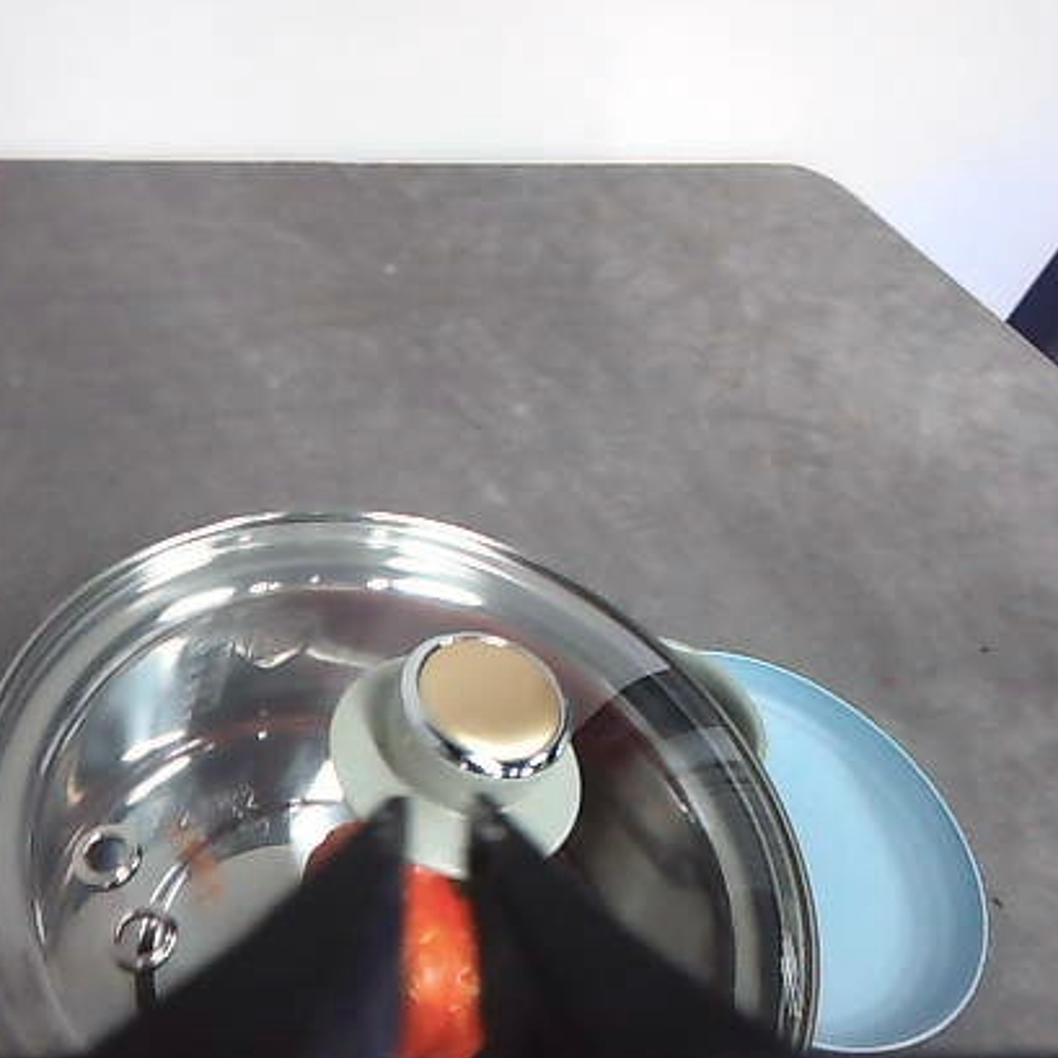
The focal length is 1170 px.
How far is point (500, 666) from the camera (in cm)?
30.0
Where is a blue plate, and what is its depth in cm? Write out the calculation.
Pixel: (888, 854)
Opposite edges: (818, 687), (920, 1040)
Size in the image = √((920 − 818)² + (1040 − 687)²) = 367 px
Real size ≈ 17.7 cm
Depth = focal length × real size / size in the image = 1170 × 17.7 / 367 = 56.4 cm
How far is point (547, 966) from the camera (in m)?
0.091
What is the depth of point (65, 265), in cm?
69.0
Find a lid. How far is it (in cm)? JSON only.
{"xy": [259, 671], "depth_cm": 38.8}
